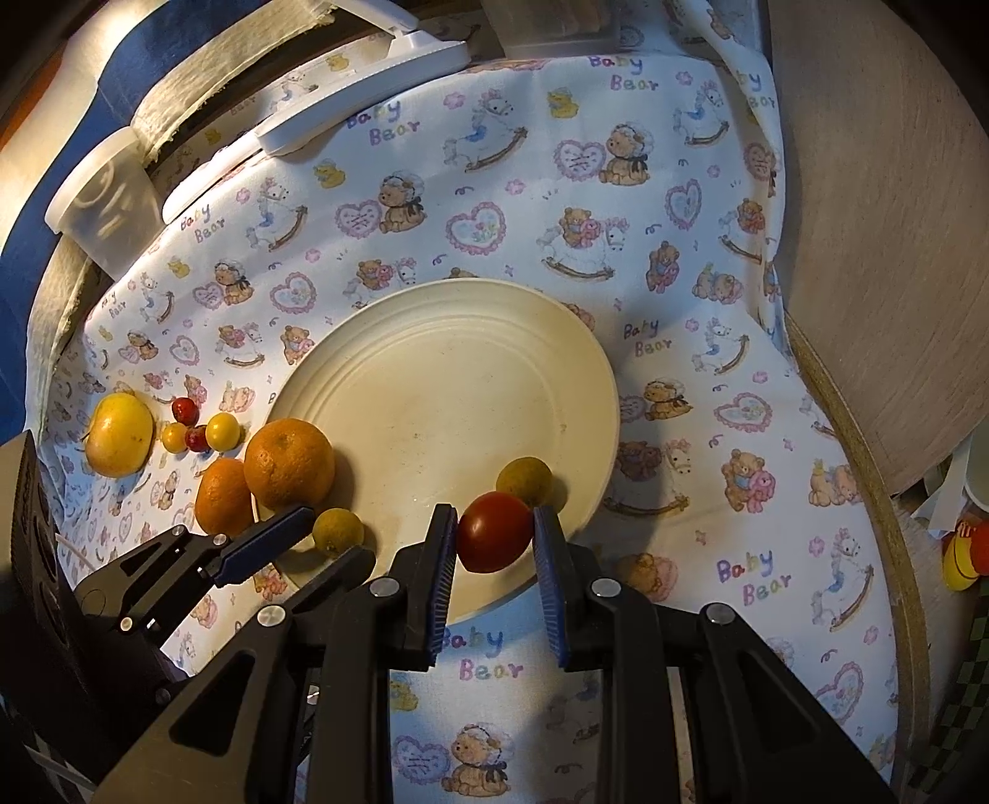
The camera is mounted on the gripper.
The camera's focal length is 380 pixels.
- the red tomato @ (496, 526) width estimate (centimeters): 2.7
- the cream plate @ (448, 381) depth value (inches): 8.1
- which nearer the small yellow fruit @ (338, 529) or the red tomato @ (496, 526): red tomato
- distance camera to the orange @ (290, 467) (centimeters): 15.7
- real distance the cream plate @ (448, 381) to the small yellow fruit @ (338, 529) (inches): 3.8
